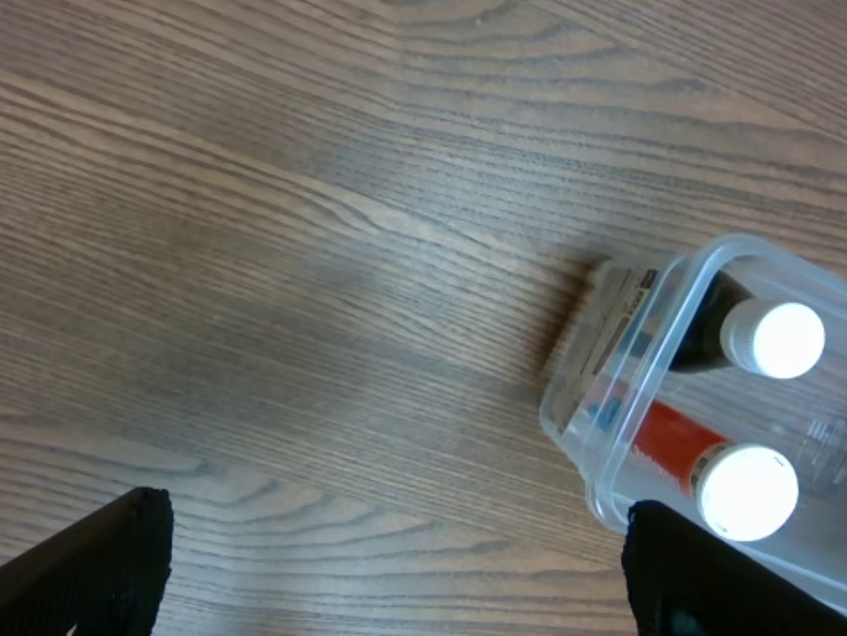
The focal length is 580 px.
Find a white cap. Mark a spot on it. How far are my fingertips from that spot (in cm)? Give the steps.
Where the fingertips would meet: pixel (390, 521), depth ~ 9.5 cm
White cap: pixel (774, 330), depth ~ 21.7 cm
Forward = object depth - fingertip depth = 21.7 - 9.5 = 12.2 cm
Right of the fingertips ~ 14.3 cm
Down from the fingertips ~ -2.8 cm
Straight-line distance = sqrt(forward**2 + right**2 + down**2) = sqrt(12.2**2 + 14.3**2 + (-2.8)**2) = 19.0 cm
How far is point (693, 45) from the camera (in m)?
0.314
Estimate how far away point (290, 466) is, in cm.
31.9
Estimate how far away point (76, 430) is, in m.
0.302
